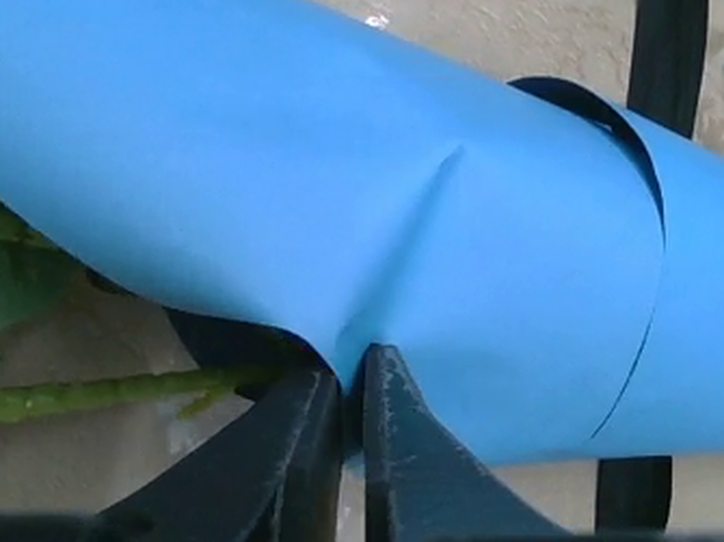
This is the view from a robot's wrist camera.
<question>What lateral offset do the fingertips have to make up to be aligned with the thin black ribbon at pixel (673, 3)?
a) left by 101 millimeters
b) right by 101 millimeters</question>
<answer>b)</answer>
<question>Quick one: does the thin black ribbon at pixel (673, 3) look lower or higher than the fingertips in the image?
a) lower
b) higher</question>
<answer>b)</answer>
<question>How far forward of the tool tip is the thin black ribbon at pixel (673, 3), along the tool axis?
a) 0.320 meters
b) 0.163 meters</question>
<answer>b)</answer>
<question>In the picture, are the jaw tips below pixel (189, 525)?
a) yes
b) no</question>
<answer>b)</answer>
